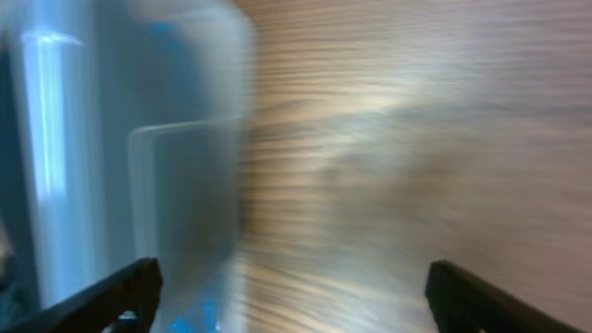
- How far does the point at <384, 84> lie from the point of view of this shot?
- approx. 0.175 metres
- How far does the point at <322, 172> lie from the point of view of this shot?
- approx. 0.195 metres
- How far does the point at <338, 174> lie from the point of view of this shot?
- approx. 0.192 metres
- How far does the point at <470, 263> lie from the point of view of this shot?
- approx. 0.169 metres
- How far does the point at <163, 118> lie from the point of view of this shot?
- approx. 0.233 metres
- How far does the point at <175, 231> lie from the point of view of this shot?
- approx. 0.240 metres
